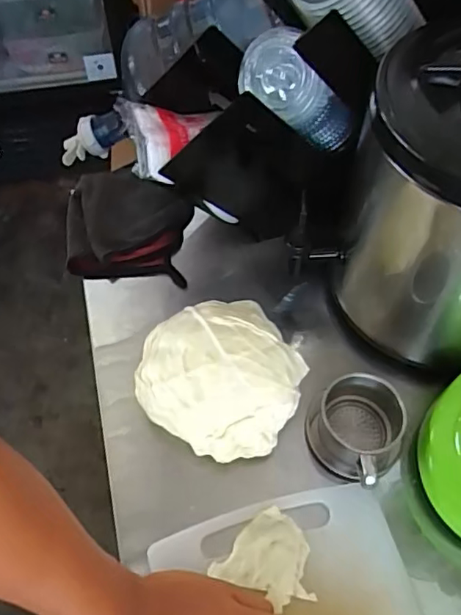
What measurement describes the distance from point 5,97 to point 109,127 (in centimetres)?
85.6

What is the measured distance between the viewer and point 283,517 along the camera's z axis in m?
0.51

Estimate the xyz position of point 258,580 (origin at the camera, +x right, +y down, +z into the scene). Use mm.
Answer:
(22, 225, 480)

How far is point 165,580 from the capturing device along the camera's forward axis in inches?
18.12

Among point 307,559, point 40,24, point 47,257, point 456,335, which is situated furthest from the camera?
point 47,257

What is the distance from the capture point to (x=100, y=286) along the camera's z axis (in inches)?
25.53

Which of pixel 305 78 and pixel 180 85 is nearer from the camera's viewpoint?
pixel 305 78

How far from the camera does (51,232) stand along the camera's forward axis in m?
1.64

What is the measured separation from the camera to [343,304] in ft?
2.02

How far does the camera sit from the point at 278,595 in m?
0.47

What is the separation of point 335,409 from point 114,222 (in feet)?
1.13

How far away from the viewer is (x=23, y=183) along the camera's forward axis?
5.459ft

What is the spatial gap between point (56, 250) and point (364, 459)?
1292 millimetres

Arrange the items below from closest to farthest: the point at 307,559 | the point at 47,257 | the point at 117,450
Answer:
the point at 307,559 → the point at 117,450 → the point at 47,257

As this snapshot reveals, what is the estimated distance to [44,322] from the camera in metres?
1.45

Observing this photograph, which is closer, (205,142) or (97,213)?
(205,142)

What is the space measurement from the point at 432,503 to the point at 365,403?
0.10 meters

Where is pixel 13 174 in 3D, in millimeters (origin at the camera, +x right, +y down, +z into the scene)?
(-670, -412, 1646)

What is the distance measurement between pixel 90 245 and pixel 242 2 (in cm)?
42.5

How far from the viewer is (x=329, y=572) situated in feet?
1.59

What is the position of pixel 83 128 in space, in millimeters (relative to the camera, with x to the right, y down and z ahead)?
(-252, -307, 908)

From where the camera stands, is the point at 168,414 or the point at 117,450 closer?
the point at 168,414

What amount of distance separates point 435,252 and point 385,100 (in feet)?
0.49
